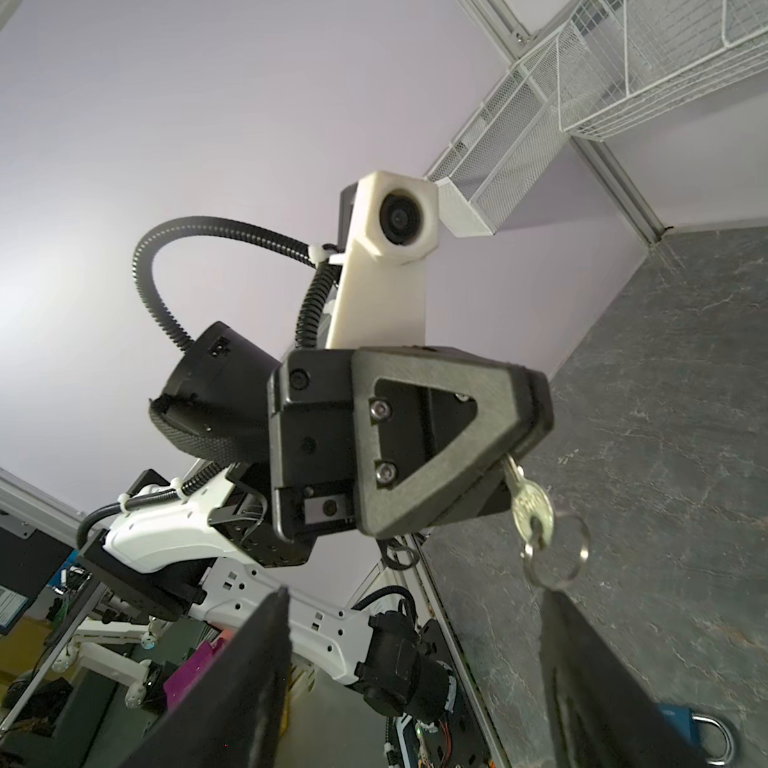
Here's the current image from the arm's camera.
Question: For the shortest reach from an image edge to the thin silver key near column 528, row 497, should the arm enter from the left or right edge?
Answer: Right

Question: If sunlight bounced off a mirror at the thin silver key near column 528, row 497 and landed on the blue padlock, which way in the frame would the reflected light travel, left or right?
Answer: Right

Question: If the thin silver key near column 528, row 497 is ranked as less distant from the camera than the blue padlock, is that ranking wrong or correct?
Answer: Correct

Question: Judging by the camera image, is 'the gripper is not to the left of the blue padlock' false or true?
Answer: False

